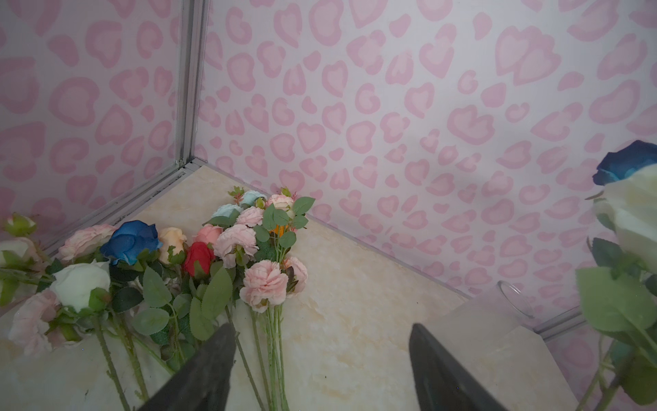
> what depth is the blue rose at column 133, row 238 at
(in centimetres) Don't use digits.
thirty-one centimetres
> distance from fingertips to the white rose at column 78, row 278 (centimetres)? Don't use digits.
thirty-two centimetres
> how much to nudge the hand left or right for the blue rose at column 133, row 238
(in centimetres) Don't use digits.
twenty-five centimetres to the left
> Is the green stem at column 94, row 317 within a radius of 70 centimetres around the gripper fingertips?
yep
